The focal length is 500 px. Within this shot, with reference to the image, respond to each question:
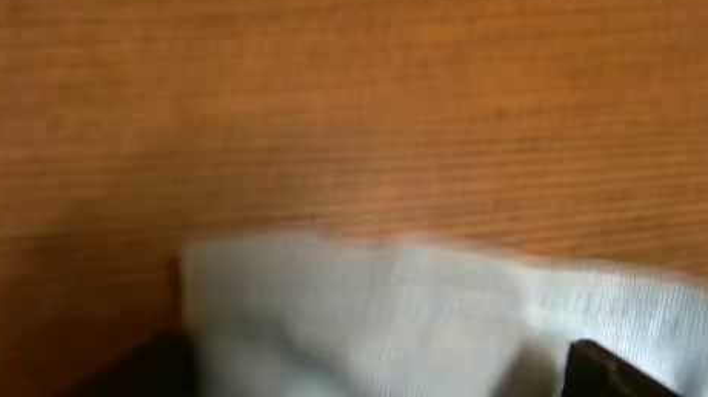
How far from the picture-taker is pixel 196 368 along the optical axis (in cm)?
10.5

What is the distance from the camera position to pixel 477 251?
0.12m

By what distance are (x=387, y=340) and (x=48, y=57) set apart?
102 millimetres

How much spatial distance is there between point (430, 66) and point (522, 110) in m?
0.03

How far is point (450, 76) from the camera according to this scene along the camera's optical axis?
13.7cm

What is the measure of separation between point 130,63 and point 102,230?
41 millimetres

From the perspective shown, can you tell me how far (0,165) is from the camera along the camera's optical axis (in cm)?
10.9

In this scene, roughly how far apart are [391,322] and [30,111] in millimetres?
94

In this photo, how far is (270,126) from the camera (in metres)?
0.12

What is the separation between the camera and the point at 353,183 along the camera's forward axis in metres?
0.12

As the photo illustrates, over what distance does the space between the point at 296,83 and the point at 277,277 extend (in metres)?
0.05

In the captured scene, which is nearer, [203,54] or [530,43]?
[203,54]

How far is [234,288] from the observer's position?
0.11 meters

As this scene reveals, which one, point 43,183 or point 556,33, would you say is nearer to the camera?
point 43,183

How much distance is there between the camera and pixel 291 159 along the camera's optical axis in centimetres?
12.2

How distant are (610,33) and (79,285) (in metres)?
0.16

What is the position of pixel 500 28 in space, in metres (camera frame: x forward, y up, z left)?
(0.146, 0.051, -0.044)

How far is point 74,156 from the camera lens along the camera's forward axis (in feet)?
0.37

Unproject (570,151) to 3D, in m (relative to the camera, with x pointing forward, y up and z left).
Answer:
(0.138, 0.013, -0.061)

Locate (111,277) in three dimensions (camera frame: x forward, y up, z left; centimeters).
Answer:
(10.7, -1.6, 5.0)

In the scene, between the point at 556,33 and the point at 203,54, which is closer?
the point at 203,54
